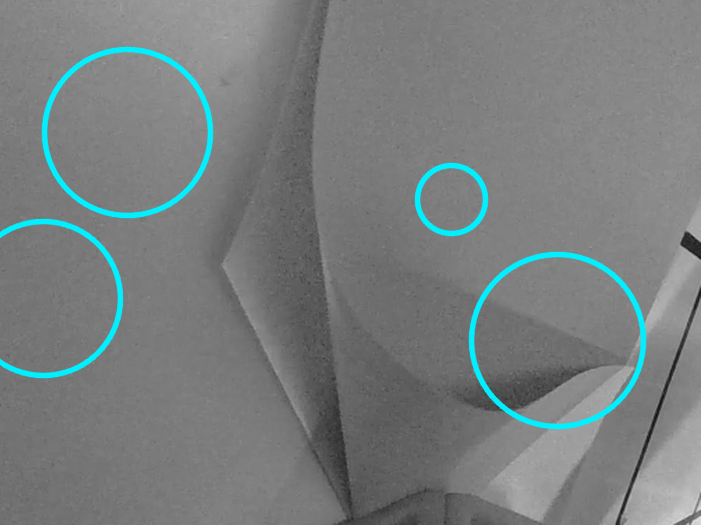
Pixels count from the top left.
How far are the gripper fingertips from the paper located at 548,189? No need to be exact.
6 cm

